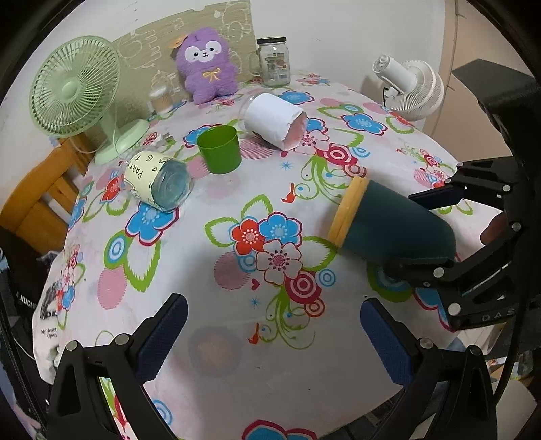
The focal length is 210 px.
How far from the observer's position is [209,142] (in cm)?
25.1

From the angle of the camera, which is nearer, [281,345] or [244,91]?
[281,345]

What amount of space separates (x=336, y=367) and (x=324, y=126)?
0.34 metres

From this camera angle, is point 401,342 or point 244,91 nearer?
point 401,342

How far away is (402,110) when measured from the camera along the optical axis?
55.3 centimetres

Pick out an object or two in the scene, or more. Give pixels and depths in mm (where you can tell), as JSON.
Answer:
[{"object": "purple plush", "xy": [206, 71], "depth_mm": 362}, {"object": "green cup", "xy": [219, 148], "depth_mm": 223}, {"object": "green fan", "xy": [76, 95]}, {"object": "white fan", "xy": [410, 88], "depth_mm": 485}, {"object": "paper-wrapped glass", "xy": [156, 180]}, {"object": "jar", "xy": [273, 60], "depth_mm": 369}]

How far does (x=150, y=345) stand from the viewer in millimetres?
67

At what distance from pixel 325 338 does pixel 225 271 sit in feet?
0.35

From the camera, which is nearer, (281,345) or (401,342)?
(401,342)

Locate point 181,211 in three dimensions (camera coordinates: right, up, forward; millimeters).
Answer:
(-111, 30, 234)

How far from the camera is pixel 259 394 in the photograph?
12.8 centimetres

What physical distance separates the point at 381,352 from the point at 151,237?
0.25 metres

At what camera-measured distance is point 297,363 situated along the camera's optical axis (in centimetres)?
14.0

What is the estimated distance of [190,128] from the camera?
0.35 meters

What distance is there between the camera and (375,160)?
0.818ft

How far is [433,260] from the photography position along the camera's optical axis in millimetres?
100

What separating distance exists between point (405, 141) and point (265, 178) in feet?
0.84

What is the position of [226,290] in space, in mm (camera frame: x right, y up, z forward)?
(-41, -48, 178)
